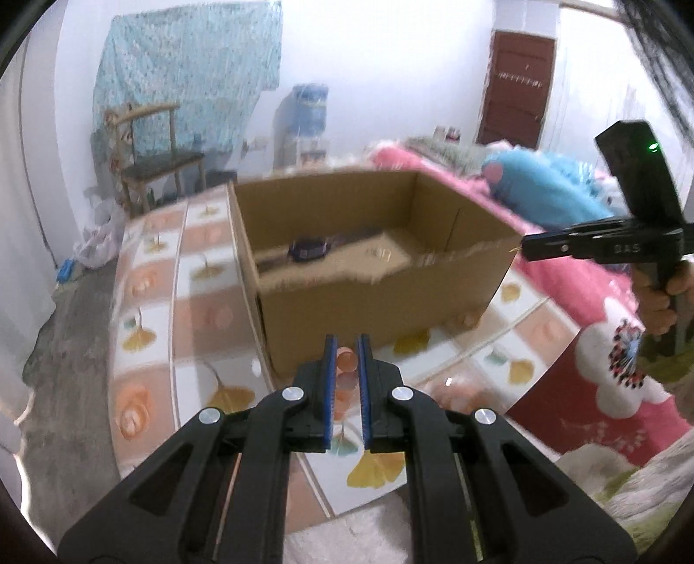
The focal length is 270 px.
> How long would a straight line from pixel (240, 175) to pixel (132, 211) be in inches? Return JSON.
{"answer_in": 34.0}
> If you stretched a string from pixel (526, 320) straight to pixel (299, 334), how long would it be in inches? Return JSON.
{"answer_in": 12.2}
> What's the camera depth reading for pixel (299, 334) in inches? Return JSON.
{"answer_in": 7.8}
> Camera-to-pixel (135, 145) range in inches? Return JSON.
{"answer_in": 46.7}
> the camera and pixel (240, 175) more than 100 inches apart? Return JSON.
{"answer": false}
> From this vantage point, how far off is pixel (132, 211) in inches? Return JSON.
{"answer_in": 44.0}
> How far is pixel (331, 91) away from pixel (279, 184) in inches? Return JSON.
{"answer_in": 73.0}
